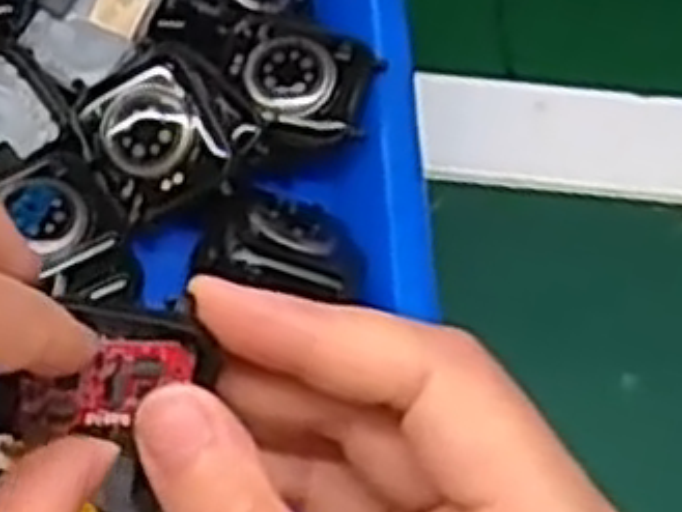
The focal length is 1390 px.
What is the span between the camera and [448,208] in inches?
16.16

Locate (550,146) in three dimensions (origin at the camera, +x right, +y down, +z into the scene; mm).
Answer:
(61, -34, 439)

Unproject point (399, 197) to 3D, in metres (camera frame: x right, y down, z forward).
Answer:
(0.014, -0.015, 0.368)

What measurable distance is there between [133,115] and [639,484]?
0.160 m

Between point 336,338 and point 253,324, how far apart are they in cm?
1.4

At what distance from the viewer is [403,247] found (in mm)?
362

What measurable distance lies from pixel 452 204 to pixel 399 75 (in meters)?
0.043

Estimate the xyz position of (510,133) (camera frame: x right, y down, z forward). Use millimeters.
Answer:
(49, -37, 436)

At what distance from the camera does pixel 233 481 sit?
0.226 m

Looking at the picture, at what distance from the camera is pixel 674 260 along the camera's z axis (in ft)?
1.373

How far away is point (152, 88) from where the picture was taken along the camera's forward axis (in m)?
0.366

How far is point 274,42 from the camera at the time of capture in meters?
0.382

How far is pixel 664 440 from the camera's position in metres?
0.394

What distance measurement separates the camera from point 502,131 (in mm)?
434

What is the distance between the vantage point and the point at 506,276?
1.318 ft

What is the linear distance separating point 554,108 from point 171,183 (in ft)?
0.468
